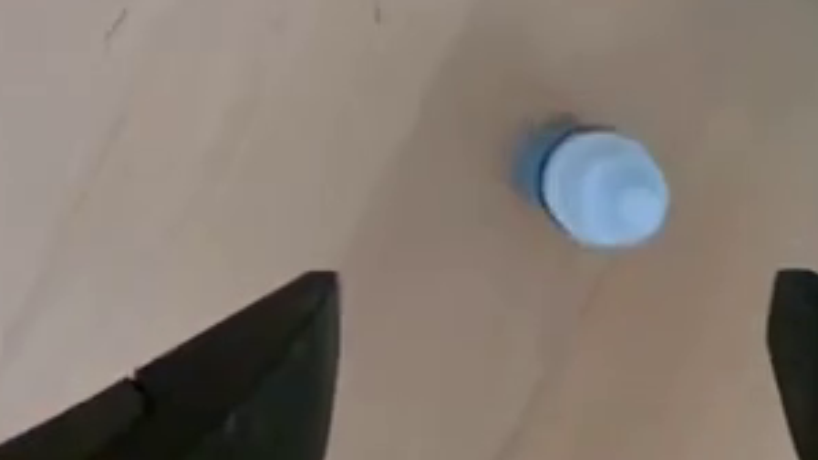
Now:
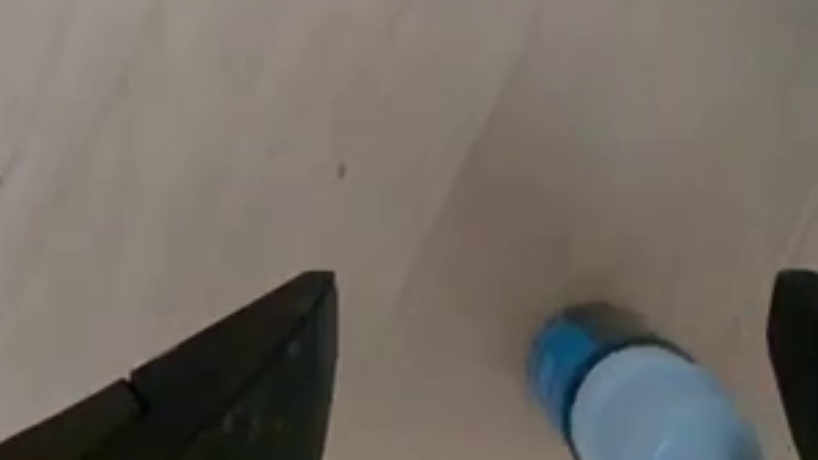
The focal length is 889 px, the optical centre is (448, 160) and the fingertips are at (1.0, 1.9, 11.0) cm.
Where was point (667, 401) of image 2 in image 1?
[604, 165]
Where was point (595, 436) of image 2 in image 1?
[557, 192]
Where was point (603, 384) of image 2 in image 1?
[561, 158]
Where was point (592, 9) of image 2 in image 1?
out of view
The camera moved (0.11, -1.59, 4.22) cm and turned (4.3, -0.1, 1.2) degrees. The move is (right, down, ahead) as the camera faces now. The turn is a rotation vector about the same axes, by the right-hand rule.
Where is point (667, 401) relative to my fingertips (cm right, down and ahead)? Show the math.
Match in image 1: (604, 165)
Lens distortion: small
With the camera's turn undone = (604, 165) rotated by (-4.3, 0.1, -1.2) degrees = (607, 229)
Parallax in y = 229 − 401 = -172 px
Pixels from centre = 229 − 160 = 69 px
Depth = (focal length × move down − pixels from centre × move ahead) ÷ parallax = (889 × (-1.59) − 69 × 4.22) ÷ (-172) = (-1413.51 − 291.18) ÷ (-172) = -1704.69 ÷ (-172) = 9.9 cm
Right of the camera = (x − centre x) × depth ÷ focal length = (667 − 448) × 9.9 ÷ 889 = 2.4 cm
Down from the camera = (y − centre y) × depth ÷ focal length = (401 − 160) × 9.9 ÷ 889 = 2.7 cm
Offset = (right, down, depth) − fingertips = (2.4, 2.7, 9.9) − (1.0, 1.9, 11.0) = (1.4, 0.8, -1.1) cm
Is that point where the fingertips would close? yes
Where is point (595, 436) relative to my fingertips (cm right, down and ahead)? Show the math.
Match in image 1: (557, 192)
Lens distortion: small
With the camera's turn undone = (557, 192) rotated by (-4.3, 0.1, -1.2) degrees = (561, 257)
Parallax in y = 257 − 436 = -179 px
Pixels from centre = 257 − 160 = 97 px
Depth = (focal length × move down − pixels from centre × move ahead) ÷ parallax = (889 × (-1.59) − 97 × 4.22) ÷ (-179) = (-1413.51 − 409.34) ÷ (-179) = -1822.85 ÷ (-179) = 10.2 cm
Right of the camera = (x − centre x) × depth ÷ focal length = (595 − 448) × 10.2 ÷ 889 = 1.7 cm
Down from the camera = (y − centre y) × depth ÷ focal length = (436 − 160) × 10.2 ÷ 889 = 3.2 cm
Offset = (right, down, depth) − fingertips = (1.7, 3.2, 10.2) − (1.0, 1.9, 11.0) = (0.7, 1.3, -0.8) cm
Is that point where the fingertips would close? yes
